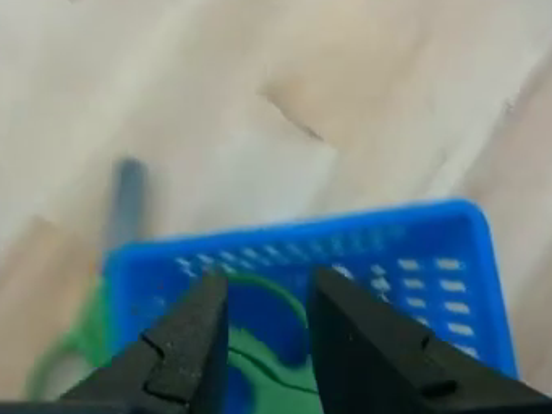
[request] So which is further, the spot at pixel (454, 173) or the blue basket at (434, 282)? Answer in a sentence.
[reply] For the spot at pixel (454, 173) versus the blue basket at (434, 282), the deeper object is the spot at pixel (454, 173).
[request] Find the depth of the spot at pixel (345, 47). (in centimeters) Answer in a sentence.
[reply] The z-distance from the camera to the spot at pixel (345, 47) is 22.3 cm.
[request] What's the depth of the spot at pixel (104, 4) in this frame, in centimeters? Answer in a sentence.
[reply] Measured from the camera, the spot at pixel (104, 4) is 21.1 cm away.
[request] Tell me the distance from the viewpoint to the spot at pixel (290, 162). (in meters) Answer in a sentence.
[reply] The camera is separated from the spot at pixel (290, 162) by 0.216 m.
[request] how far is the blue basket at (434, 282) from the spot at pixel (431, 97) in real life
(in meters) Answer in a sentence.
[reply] The actual distance between the spot at pixel (431, 97) and the blue basket at (434, 282) is close to 0.082 m.
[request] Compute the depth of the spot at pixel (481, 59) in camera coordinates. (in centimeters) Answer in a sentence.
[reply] Seen from the camera, the spot at pixel (481, 59) lies at a depth of 23.0 cm.
